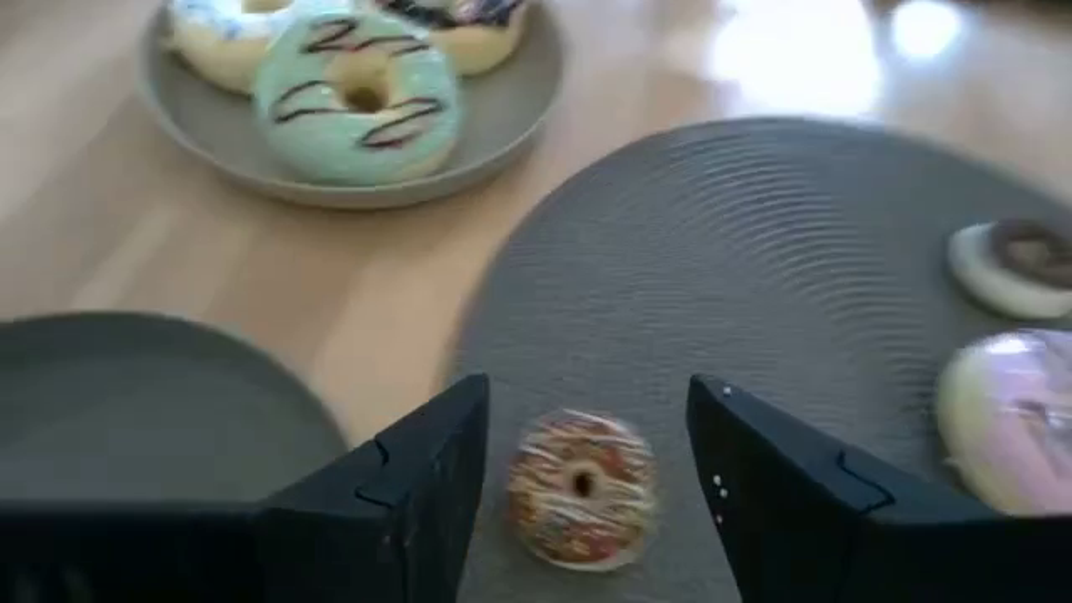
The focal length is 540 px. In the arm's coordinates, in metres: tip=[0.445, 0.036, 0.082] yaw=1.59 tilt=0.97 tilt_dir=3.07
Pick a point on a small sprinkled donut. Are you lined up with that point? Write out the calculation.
Small sprinkled donut: pixel (580, 486)
Spot straight below the gripper: (546, 497)
Error right in the image ≈ 0.011 m
Error up in the image ≈ 0.004 m
Image right, in the arm's axes = (cos(yaw), sin(yaw)) = (cos(1.59), sin(1.59)) = (-0.019, 1.000)
Image up, in the arm's axes = (-sin(yaw), cos(yaw)) = (-1.000, -0.019)
Move = error right × image right + error up × image up = 0.011 × (-0.019, 1.000) + 0.004 × (-1.000, -0.019) = (-0.004, 0.011) m
New position = tip + move = (0.445, 0.036) + (-0.004, 0.011) = (0.441, 0.047) m
Distance to move = √((-0.004)² + 0.011²) = 0.012 m
Lined up (within 0.02 m)? 0.012 < 0.02, so yes
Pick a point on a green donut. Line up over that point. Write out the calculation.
Green donut: pixel (362, 109)
Spot straight below the gripper: (546, 497)
Error right in the image ≈ -0.080 m
Error up in the image ≈ 0.153 m
Image right, in the arm's axes = (cos(yaw), sin(yaw)) = (cos(1.59), sin(1.59)) = (-0.019, 1.000)
Image up, in the arm's axes = (-sin(yaw), cos(yaw)) = (-1.000, -0.019)
Move = error right × image right + error up × image up = -0.080 × (-0.019, 1.000) + 0.153 × (-1.000, -0.019) = (-0.151, -0.083) m
New position = tip + move = (0.445, 0.036) + (-0.151, -0.083) = (0.294, -0.047) m
Distance to move = √((-0.151)² + (-0.083)²) = 0.172 m
Lined up before moving (within 0.02 m)? 0.172 ≥ 0.02, so no
